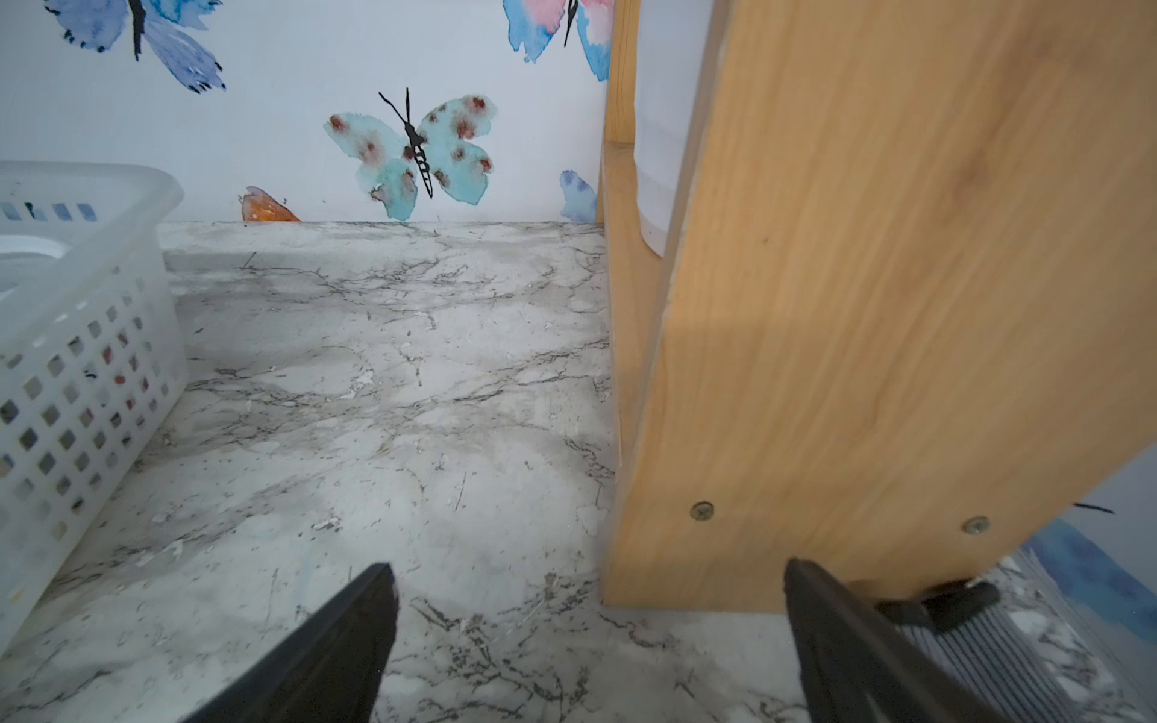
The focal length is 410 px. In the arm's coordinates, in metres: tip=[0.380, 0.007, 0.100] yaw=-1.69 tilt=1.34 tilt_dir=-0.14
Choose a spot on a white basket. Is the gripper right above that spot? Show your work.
White basket: at (102, 249)
Spot straight below the gripper: (563, 700)
Error right in the picture ≈ -0.186 m
Error up in the picture ≈ 0.101 m
Picture right, in the arm's axes = (cos(yaw), sin(yaw)) = (cos(-1.69), sin(-1.69)) = (-0.119, -0.993)
Picture up, in the arm's axes = (-sin(yaw), cos(yaw)) = (0.993, -0.119)
Move = error right × picture right + error up × picture up = -0.186 × (-0.119, -0.993) + 0.101 × (0.993, -0.119) = (0.122, 0.173) m
Target = tip + move = (0.380, 0.007) + (0.122, 0.173) = (0.502, 0.180) m
Distance to move = √(0.122² + 0.173²) = 0.212 m
Lined up (within 0.02 m)? 0.212 ≥ 0.02, so no
